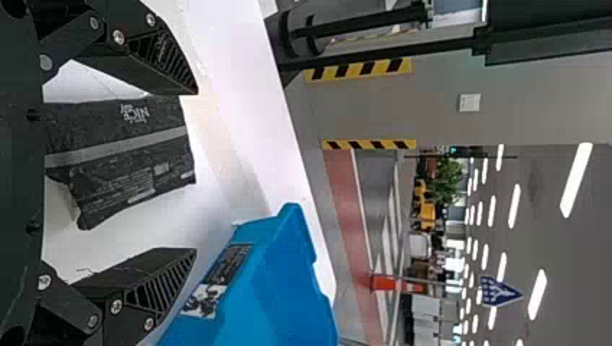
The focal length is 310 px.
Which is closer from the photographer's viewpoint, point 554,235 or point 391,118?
point 391,118

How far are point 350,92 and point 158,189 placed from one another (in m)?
2.255

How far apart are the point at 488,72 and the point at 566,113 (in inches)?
21.72

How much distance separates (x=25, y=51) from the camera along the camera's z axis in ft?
0.299

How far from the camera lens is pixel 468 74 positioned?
80.04 inches

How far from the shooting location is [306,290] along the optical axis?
45.4 cm

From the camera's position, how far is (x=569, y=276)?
3.912m

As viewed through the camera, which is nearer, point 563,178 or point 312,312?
point 312,312

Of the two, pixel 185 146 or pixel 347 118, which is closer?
pixel 185 146

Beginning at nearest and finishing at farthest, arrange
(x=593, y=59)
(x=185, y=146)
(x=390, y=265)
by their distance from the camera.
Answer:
(x=185, y=146) < (x=593, y=59) < (x=390, y=265)

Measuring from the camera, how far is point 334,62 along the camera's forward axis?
1.526m

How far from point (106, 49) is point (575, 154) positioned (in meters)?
5.530

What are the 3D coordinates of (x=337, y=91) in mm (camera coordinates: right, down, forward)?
(236, -619, 2403)

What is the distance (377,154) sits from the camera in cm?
481.6

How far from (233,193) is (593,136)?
8.289 ft

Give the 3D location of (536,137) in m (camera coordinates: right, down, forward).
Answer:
(1.564, -0.233, 2.106)

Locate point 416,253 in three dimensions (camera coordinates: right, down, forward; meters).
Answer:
(2.672, 1.977, 7.566)

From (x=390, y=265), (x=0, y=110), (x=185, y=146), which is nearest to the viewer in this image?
(x=0, y=110)

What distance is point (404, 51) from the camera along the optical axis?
1391 millimetres

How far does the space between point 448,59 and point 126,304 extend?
2.289 metres

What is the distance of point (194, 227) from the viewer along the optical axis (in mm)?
321

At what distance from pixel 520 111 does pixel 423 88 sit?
637 millimetres

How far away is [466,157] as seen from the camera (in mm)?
8357
